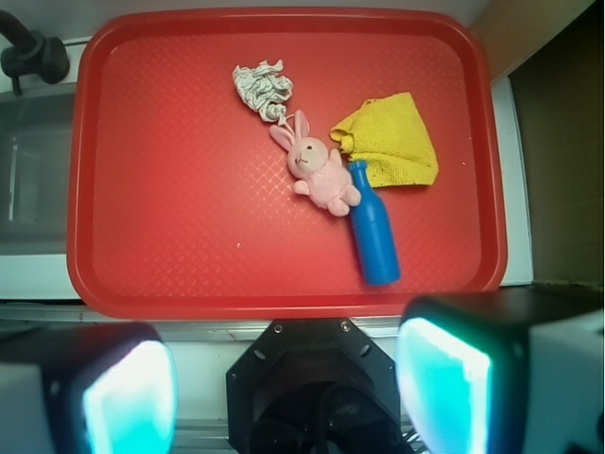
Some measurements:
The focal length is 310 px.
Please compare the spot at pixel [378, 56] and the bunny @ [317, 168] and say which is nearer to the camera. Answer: The nearer one is the bunny @ [317, 168].
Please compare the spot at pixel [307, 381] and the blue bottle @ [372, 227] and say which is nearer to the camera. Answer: The nearer one is the spot at pixel [307, 381].
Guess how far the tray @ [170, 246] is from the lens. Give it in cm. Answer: Approximately 29.4 cm.
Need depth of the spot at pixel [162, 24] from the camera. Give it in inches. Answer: Around 11.9 in.
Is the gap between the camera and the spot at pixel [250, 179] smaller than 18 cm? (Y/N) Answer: N.
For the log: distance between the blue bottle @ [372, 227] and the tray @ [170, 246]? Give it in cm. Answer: Looks like 18.7 cm.
